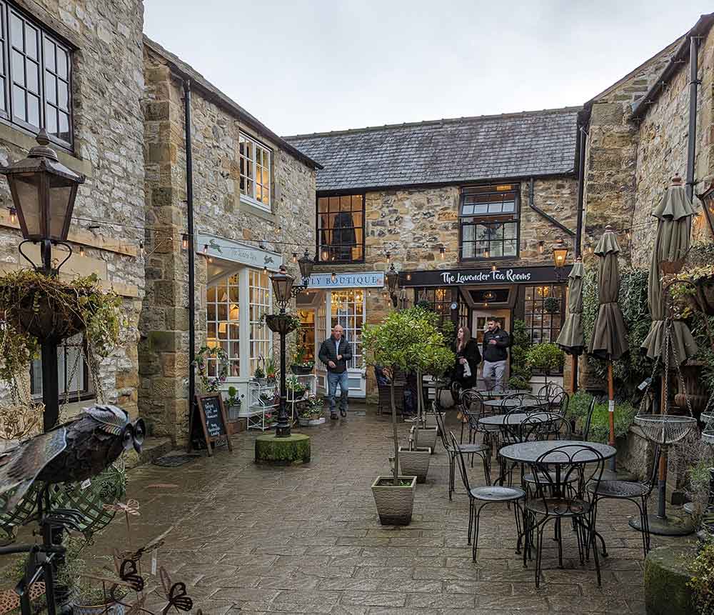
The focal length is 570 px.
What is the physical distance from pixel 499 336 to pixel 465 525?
679 centimetres

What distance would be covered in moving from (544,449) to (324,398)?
959 centimetres

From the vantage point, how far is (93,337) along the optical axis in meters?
3.39

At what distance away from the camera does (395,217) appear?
45.7ft

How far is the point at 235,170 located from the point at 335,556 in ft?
24.2

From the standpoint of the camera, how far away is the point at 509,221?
43.7 ft

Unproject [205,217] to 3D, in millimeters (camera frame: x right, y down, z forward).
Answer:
(-2440, -1447, 9195)

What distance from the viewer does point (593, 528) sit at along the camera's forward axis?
418 cm

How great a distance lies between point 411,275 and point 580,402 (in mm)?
5927

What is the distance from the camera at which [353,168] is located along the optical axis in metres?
14.9

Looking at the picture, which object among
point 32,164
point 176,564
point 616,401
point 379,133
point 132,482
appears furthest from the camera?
point 379,133

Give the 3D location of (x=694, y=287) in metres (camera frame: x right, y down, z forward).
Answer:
(2.37, -0.14, 4.01)

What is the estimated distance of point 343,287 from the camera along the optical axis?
1403 cm

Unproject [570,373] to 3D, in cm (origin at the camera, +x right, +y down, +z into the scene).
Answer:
(412, 128, 1102)

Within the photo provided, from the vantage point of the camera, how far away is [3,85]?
5676mm

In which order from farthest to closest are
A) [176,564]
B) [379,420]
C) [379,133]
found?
[379,133] → [379,420] → [176,564]

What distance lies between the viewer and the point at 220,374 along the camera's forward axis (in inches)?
390

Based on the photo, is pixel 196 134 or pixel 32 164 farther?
pixel 196 134

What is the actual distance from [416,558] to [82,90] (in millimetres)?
6298

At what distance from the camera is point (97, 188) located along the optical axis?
7004 mm

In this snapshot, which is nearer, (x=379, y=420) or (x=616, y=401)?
(x=616, y=401)

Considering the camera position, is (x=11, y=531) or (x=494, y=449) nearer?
(x=11, y=531)

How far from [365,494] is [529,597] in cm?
269
